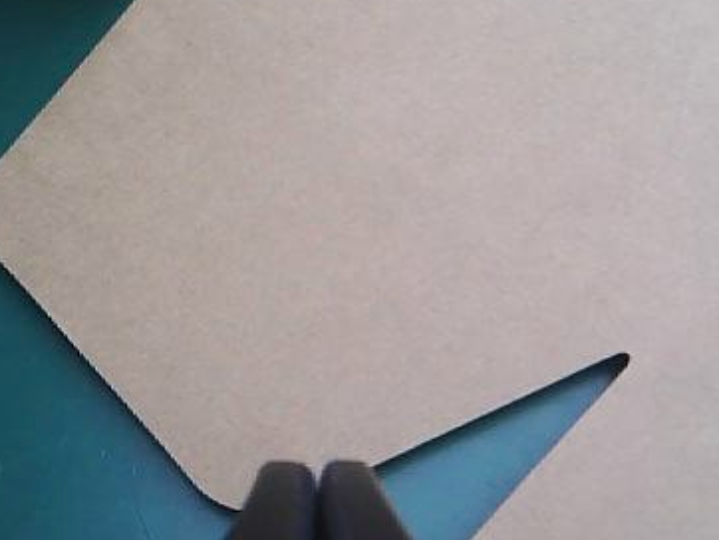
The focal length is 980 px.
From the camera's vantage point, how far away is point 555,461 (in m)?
0.234

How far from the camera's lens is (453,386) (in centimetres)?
24.1

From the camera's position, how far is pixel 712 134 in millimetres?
273

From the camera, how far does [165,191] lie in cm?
26.2

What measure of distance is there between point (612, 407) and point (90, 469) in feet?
0.412

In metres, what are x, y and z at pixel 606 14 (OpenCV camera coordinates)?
(0.072, -0.074, 0.292)

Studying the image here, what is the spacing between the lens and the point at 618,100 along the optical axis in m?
0.278

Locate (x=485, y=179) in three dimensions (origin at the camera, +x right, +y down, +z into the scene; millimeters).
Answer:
(34, -24, 266)

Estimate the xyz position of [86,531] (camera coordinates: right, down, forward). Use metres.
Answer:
(-0.063, 0.060, 0.224)

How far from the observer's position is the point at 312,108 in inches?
10.83

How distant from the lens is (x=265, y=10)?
289 mm

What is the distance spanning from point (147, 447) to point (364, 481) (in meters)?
0.134

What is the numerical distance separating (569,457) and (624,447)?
0.013 m

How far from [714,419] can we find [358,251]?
0.311ft

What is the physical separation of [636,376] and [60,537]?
142mm

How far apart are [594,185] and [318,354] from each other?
0.087m

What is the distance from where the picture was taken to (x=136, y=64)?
0.280m

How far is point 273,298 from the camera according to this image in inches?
9.83
